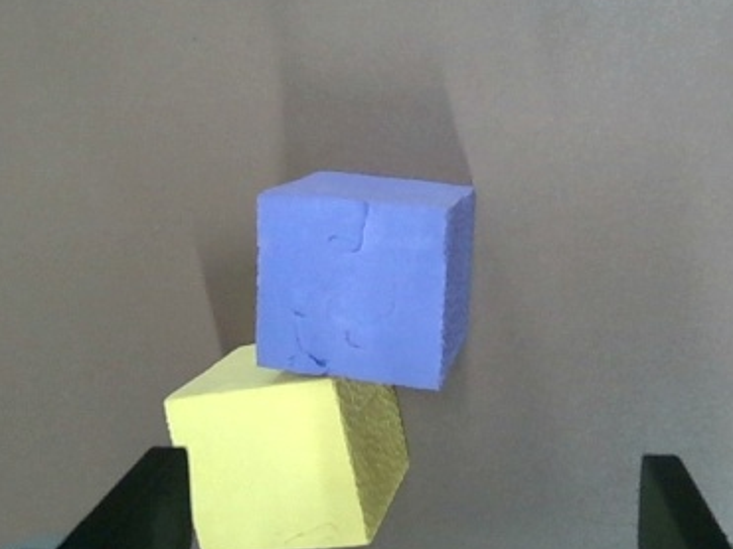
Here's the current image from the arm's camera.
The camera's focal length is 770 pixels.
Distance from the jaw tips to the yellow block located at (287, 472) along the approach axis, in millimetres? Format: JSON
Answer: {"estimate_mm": 89}
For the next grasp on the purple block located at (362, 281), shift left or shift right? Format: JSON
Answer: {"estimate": "left"}
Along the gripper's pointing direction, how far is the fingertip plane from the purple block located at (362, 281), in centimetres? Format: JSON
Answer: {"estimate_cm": 8.2}
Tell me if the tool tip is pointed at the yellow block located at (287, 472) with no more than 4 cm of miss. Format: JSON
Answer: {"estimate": false}
